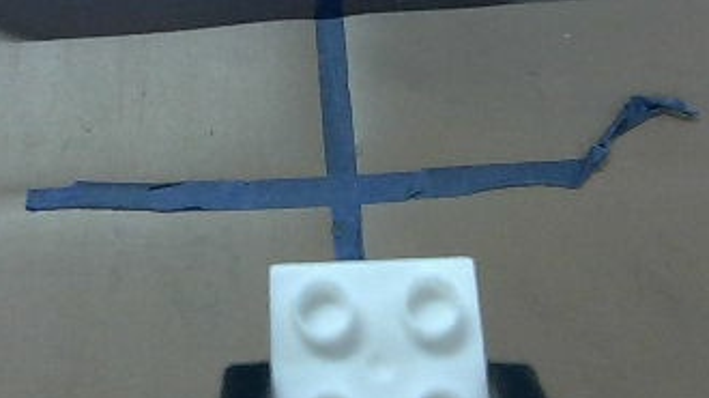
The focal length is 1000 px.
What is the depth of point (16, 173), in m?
0.325
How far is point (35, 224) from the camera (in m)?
0.318
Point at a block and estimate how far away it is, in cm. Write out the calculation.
Position in the image: (379, 358)
Opposite edges: (274, 377), (484, 369)
Span in the image = √((484 - 274)² + (377 - 369)²) = 210 px
Actual span ≈ 3.1 cm
Depth = focal length × actual span / span in the image = 1000 × 3.1 / 210 = 14.8 cm
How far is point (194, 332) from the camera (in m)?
0.304
